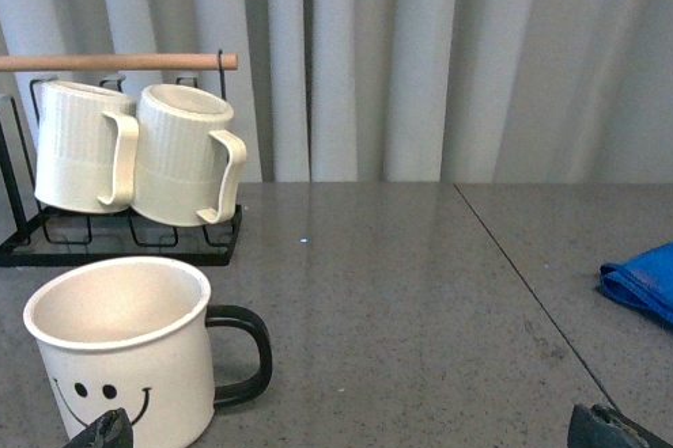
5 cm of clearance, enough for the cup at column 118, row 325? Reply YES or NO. NO.
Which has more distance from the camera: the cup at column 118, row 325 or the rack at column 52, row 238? The rack.
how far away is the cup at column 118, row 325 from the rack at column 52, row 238 0.284 m.
